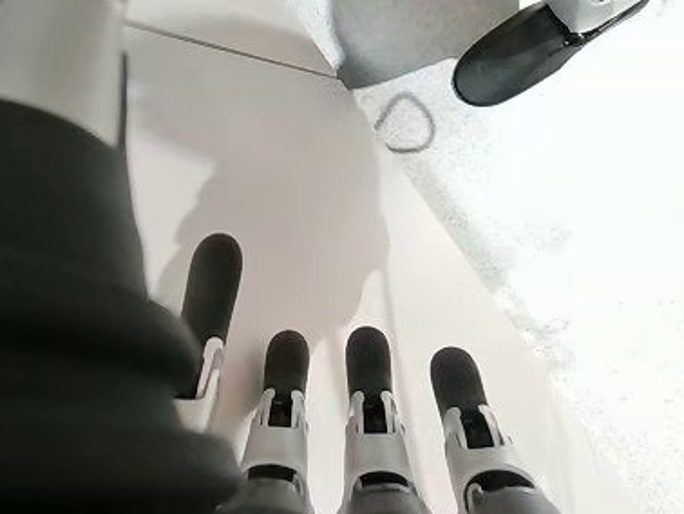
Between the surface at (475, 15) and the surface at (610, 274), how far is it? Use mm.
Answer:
304 mm
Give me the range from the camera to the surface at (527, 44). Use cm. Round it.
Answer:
53 cm
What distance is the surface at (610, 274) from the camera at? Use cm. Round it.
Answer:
60 cm
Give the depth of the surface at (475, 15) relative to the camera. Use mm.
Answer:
617 mm
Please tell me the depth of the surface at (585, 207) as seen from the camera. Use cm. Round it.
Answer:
59 cm
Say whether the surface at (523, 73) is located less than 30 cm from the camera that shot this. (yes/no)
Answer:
no
